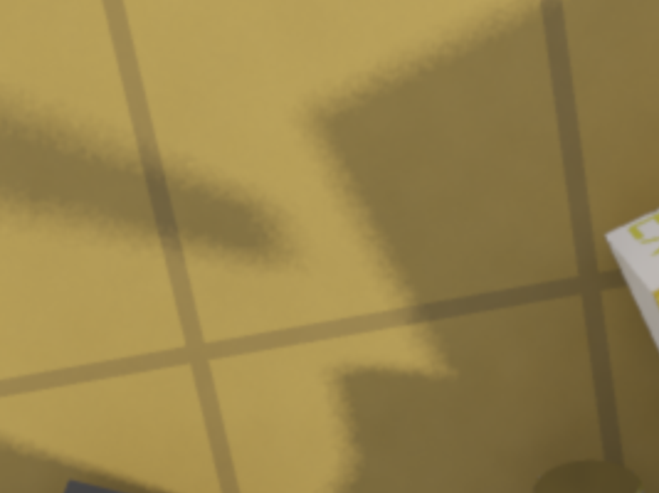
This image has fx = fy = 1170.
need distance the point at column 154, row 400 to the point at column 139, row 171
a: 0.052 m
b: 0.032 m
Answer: b
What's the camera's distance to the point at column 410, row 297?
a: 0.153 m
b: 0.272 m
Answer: a
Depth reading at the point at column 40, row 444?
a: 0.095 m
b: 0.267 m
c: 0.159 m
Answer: c
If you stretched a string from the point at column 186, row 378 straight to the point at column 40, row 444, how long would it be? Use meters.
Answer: 0.023 m.
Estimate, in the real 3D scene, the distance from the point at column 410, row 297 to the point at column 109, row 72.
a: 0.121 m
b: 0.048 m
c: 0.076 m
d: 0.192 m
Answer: b
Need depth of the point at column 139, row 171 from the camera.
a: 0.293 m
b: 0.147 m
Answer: b
